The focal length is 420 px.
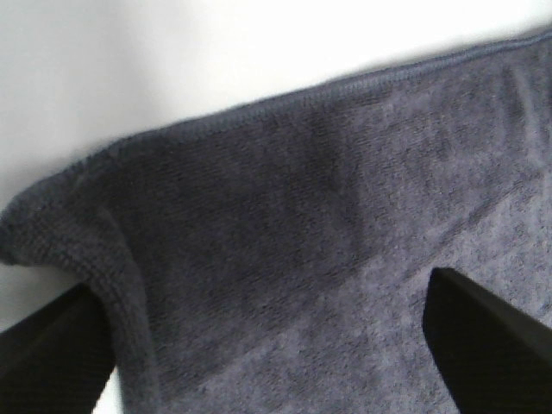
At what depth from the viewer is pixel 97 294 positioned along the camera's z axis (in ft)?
0.341

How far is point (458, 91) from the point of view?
0.173 metres

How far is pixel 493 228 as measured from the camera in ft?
0.645

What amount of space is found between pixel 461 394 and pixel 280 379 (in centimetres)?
6.8

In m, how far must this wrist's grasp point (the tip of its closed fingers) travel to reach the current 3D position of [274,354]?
0.038

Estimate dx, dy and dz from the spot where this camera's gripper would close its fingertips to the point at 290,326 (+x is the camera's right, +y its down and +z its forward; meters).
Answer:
(0.006, 0.017, 0.029)

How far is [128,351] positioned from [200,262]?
31 mm

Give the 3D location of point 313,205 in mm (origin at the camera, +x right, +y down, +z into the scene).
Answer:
(14, 6, 147)

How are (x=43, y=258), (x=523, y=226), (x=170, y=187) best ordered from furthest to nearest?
(x=523, y=226) > (x=170, y=187) > (x=43, y=258)

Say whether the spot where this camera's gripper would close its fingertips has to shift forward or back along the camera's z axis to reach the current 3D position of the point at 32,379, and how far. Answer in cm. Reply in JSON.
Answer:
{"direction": "back", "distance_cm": 4.4}

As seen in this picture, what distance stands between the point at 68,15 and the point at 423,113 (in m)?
0.124

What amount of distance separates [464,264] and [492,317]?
0.108m

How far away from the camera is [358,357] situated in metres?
0.168

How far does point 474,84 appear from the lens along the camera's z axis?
0.177 metres

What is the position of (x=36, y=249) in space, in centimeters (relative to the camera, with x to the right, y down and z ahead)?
(-5.6, 1.5, 10.2)

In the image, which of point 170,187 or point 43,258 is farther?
point 170,187

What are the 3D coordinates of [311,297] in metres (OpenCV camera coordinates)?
(0.013, 0.039, 0.153)

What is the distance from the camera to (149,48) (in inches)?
4.57

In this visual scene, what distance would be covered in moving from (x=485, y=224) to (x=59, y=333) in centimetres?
17.5

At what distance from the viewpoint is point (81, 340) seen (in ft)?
0.316

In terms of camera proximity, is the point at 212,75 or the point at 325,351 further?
the point at 325,351

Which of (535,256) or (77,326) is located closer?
(77,326)

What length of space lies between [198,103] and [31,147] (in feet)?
0.146

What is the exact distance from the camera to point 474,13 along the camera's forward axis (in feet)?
0.565

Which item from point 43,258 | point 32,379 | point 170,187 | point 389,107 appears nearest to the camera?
point 32,379

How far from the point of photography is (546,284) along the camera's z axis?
0.223 meters

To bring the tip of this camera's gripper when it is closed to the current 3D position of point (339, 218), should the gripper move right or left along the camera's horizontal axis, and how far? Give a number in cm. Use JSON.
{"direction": "right", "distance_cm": 2.4}
